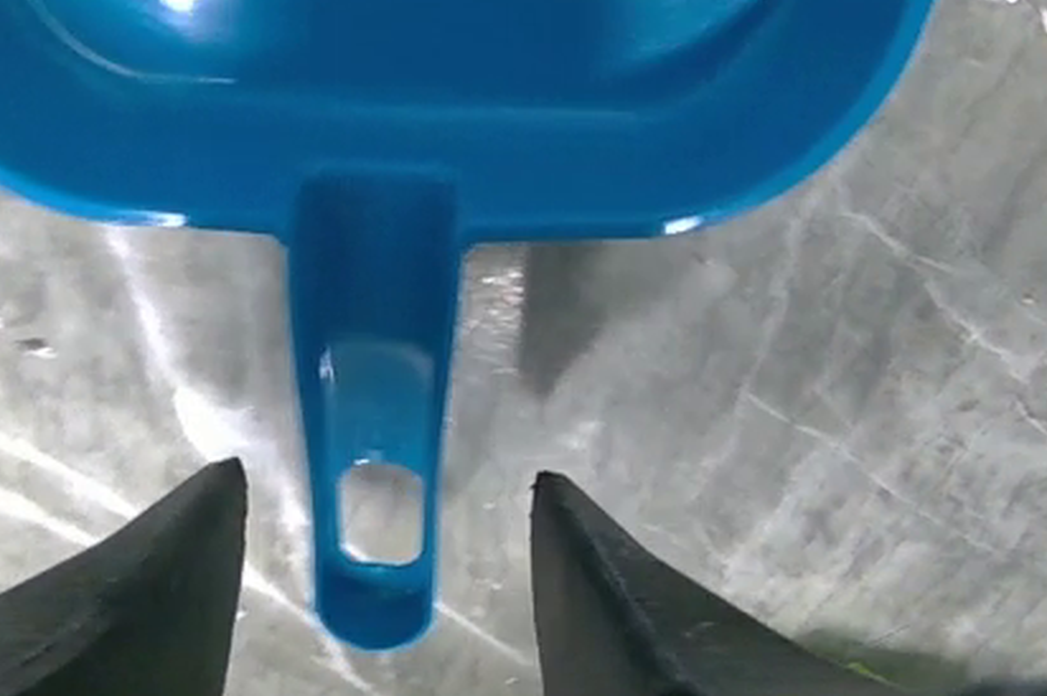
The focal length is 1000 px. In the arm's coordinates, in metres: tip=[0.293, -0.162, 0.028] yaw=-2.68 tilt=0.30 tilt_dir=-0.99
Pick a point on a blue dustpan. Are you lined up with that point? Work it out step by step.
Blue dustpan: at (385, 13)
Where the gripper would land: (392, 469)
Error right in the image ≈ -0.001 m
Error up in the image ≈ 0.066 m
Image right, in the arm's axes = (cos(yaw), sin(yaw)) = (cos(-2.68), sin(-2.68)) = (-0.895, -0.445)
Image up, in the arm's axes = (-sin(yaw), cos(yaw)) = (0.445, -0.895)
Move = error right × image right + error up × image up = -0.001 × (-0.895, -0.445) + 0.066 × (0.445, -0.895) = (0.030, -0.059) m
Goal = tip + move = (0.293, -0.162) + (0.030, -0.059) = (0.323, -0.221) m
Distance to move = √(0.030² + (-0.059)²) = 0.066 m
Lined up (within 0.02 m)? 0.066 ≥ 0.02, so no
